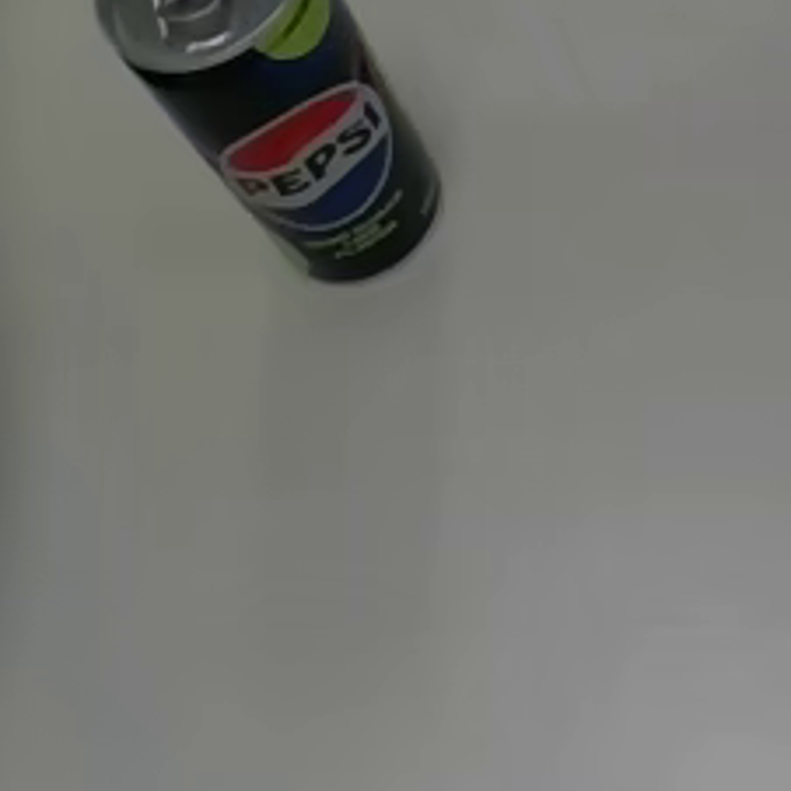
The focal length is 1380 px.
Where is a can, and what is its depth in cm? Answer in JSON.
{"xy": [229, 15], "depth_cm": 30.9}
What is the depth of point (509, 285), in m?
0.391
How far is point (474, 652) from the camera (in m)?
0.362
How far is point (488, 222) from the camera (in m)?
0.398
